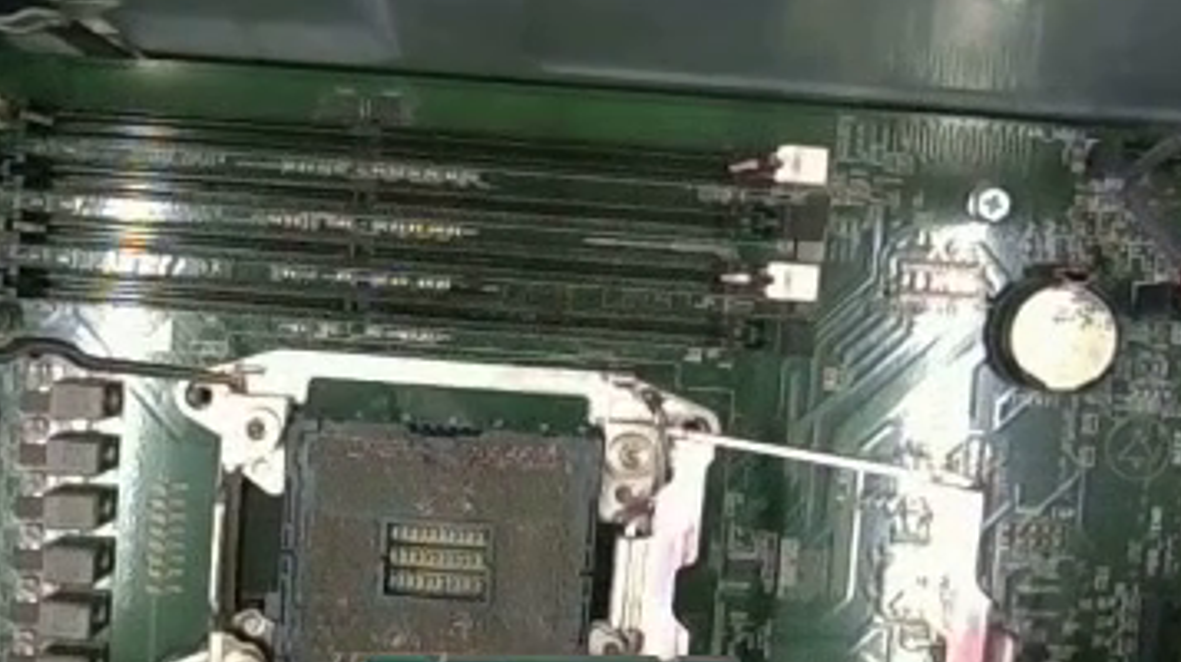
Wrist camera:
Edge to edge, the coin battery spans 24 mm.
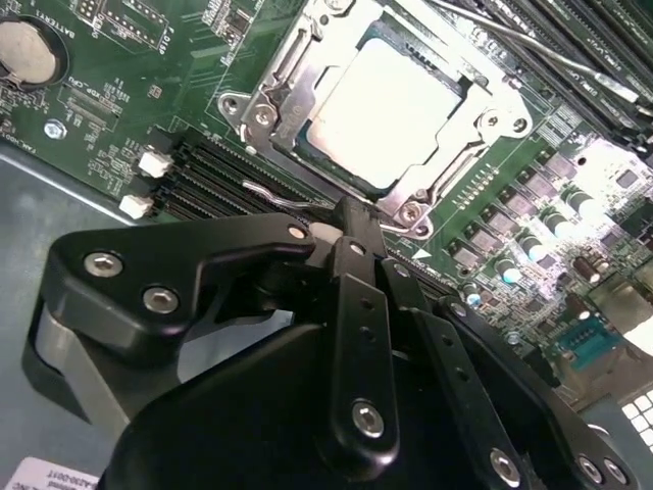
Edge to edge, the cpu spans 44 mm.
